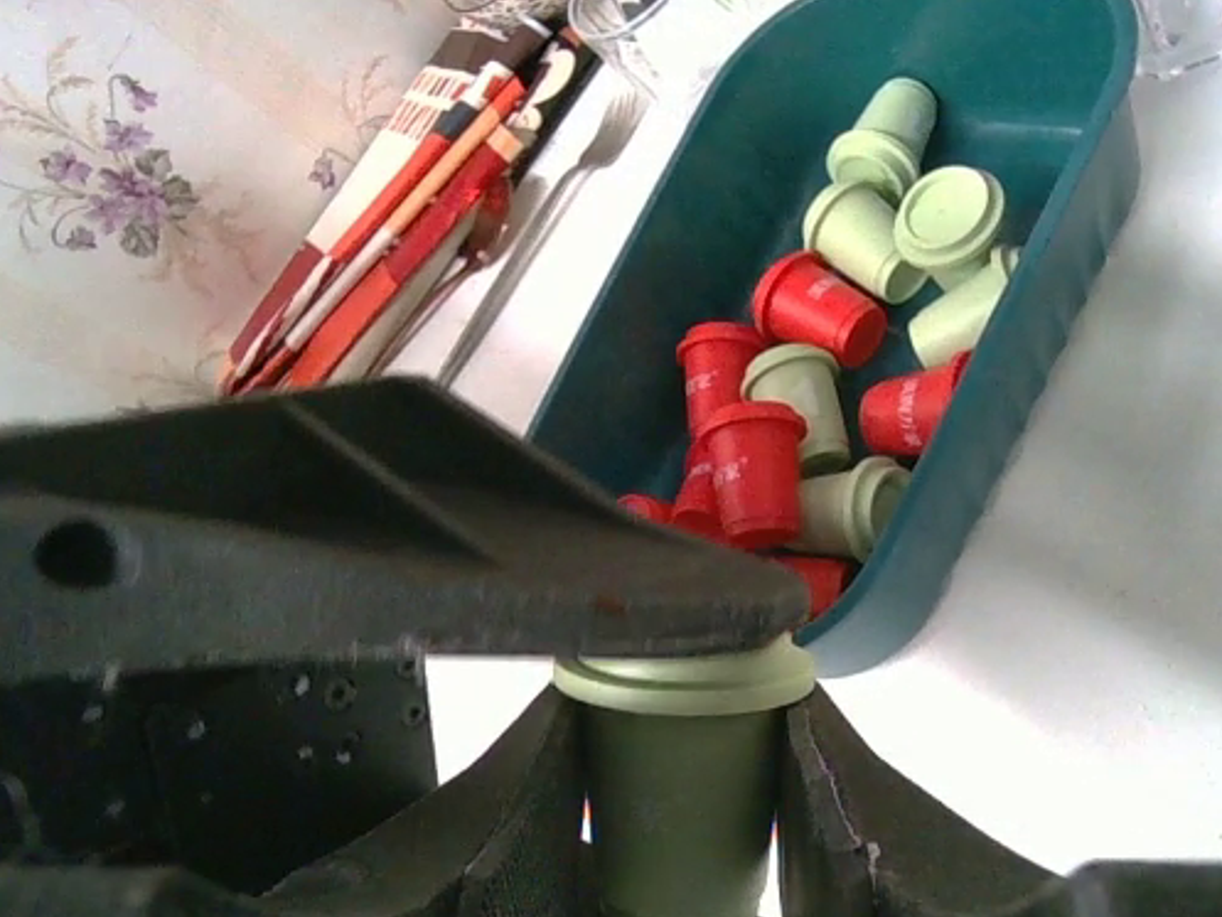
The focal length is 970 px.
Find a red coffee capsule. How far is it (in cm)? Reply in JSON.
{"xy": [805, 301], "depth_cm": 35.1}
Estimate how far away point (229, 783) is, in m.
0.145
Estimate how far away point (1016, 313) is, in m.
0.266
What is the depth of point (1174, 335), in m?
0.300
